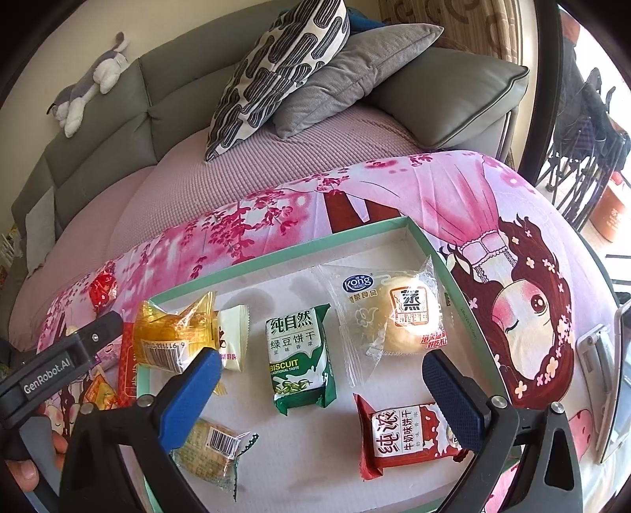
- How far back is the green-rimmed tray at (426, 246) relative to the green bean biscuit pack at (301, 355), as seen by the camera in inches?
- 1.5 in
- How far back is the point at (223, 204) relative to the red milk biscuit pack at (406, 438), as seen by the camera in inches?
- 9.2 in
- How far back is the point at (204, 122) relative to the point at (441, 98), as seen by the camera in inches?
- 14.3 in
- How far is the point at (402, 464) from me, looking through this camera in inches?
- 4.4 in
